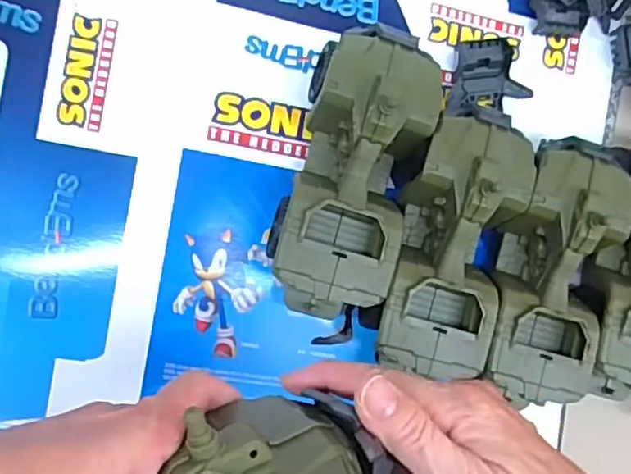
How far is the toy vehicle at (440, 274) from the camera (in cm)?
45.5
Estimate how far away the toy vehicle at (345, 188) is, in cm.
43.9
